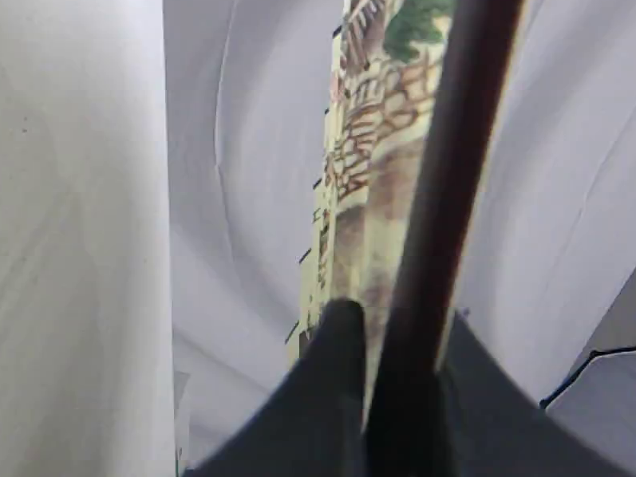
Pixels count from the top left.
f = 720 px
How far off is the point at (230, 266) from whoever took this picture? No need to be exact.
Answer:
approx. 169 centimetres
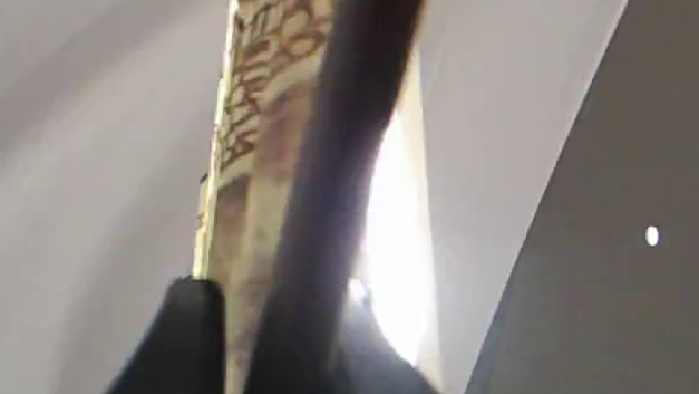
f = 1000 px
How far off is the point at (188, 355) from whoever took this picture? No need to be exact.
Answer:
approx. 10 centimetres
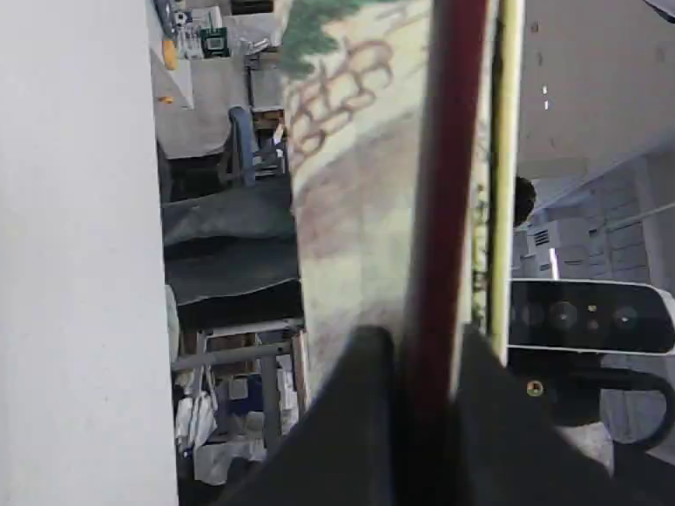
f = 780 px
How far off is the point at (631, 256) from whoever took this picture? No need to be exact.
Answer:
approx. 523 centimetres
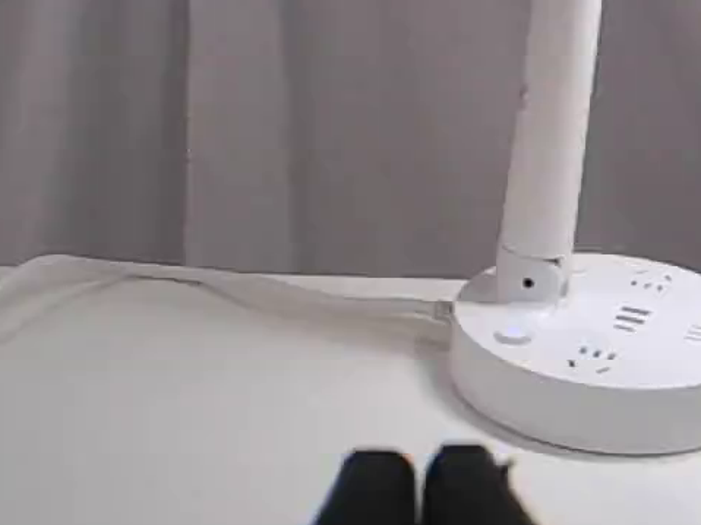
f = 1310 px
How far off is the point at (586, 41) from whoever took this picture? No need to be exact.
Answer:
approx. 57 centimetres
